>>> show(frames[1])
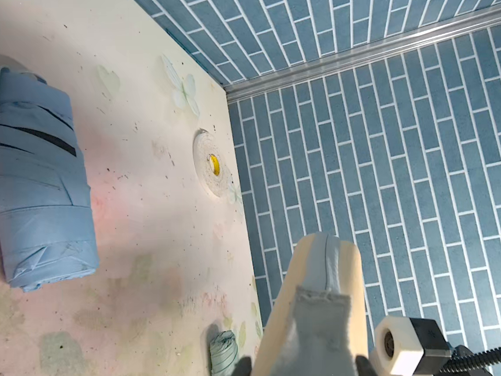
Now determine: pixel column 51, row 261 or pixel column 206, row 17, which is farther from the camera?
Pixel column 206, row 17
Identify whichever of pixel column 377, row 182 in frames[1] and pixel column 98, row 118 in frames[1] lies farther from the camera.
Pixel column 377, row 182 in frames[1]
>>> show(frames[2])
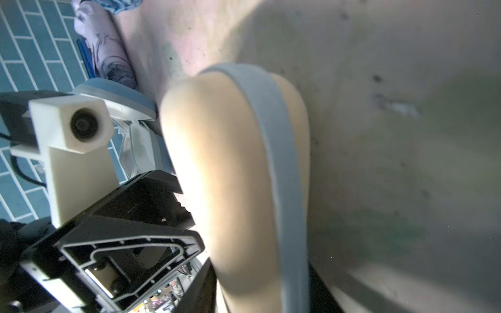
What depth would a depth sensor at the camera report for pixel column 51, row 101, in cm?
10.6 cm
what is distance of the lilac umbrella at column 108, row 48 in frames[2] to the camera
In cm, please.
23.2 cm
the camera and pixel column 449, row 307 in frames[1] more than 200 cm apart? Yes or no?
No
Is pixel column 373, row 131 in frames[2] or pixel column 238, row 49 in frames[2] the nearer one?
Pixel column 373, row 131 in frames[2]
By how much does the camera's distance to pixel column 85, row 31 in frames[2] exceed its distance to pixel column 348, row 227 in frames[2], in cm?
17.1 cm
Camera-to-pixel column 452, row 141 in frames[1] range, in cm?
64.1 cm
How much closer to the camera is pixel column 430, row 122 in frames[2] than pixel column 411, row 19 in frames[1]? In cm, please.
58.7 cm
